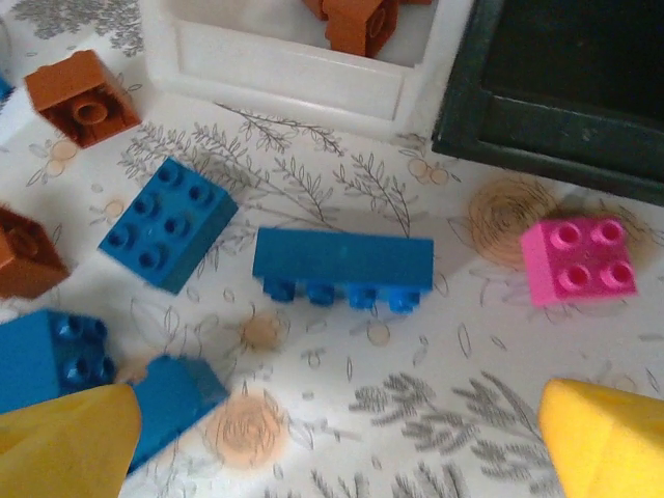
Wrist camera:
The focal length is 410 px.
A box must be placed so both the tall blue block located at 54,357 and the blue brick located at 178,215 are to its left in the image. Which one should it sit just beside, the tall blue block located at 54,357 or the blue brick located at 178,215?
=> the blue brick
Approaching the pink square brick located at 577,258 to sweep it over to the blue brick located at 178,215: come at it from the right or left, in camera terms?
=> right
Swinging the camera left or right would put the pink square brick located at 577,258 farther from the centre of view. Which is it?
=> left
